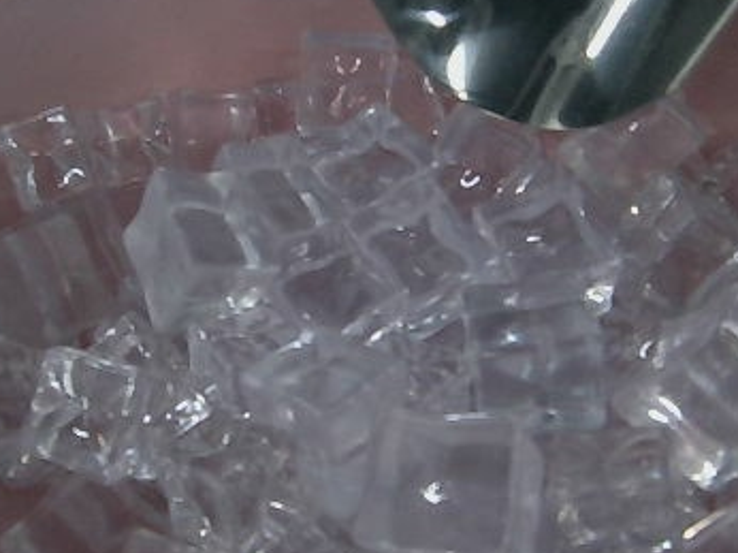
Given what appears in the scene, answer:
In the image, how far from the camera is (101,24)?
22.7 cm

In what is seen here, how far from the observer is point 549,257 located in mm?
198

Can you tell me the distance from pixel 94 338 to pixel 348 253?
0.05 meters

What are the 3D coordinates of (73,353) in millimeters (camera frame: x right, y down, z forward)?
(-50, 13, 164)

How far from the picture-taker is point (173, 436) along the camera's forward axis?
164mm

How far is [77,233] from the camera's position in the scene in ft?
0.65

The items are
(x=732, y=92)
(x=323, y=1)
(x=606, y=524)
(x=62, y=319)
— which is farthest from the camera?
(x=323, y=1)

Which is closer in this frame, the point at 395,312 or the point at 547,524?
the point at 547,524

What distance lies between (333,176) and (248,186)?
0.02 meters

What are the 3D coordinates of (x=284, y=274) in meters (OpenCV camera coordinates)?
(-0.016, 0.000, 0.191)

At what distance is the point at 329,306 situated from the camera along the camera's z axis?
190 mm

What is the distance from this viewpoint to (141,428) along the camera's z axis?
16.3 centimetres

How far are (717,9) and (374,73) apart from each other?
0.10m

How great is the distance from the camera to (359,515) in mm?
159

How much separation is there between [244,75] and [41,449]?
122mm

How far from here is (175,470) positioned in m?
0.16

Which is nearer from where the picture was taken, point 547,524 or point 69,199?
point 547,524

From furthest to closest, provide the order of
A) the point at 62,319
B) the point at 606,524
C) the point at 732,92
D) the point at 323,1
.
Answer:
1. the point at 323,1
2. the point at 732,92
3. the point at 62,319
4. the point at 606,524

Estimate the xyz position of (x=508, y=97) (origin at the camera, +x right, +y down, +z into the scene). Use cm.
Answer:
(2.3, -3.0, 16.8)

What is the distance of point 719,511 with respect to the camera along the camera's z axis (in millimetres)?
153

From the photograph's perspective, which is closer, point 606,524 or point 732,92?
point 606,524

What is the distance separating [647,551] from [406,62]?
0.14 meters

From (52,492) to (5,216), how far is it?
0.231 feet
